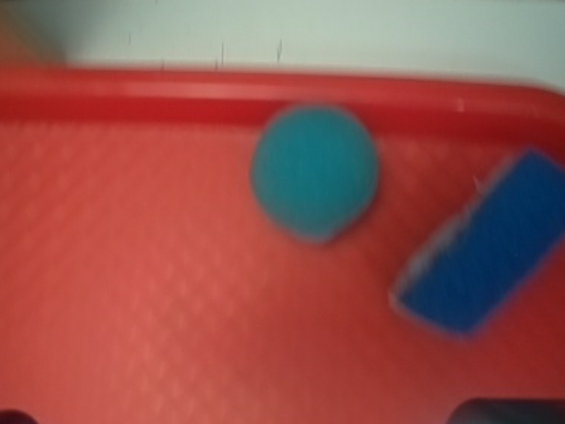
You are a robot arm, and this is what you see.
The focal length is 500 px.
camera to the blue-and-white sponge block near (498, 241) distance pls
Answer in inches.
6.8
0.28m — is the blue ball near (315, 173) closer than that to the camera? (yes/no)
Yes.
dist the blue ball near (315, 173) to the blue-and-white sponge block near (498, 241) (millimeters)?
68
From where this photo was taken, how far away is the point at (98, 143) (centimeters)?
18.7
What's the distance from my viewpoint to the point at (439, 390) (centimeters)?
17.4
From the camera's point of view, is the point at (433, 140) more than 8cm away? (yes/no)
Yes.
